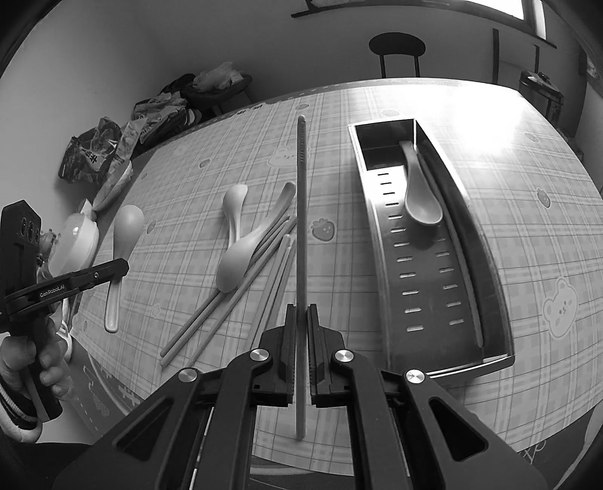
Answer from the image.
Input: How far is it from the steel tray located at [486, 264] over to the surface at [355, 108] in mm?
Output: 342
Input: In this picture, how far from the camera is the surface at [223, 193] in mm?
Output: 331
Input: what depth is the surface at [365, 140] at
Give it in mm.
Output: 267
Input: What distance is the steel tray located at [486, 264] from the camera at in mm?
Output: 133
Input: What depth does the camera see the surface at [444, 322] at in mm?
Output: 157
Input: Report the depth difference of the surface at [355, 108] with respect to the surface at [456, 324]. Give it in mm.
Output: 196
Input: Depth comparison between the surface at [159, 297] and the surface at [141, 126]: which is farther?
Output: surface at [141, 126]
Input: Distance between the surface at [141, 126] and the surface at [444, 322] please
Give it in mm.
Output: 1139
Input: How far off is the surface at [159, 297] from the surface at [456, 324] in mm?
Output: 341
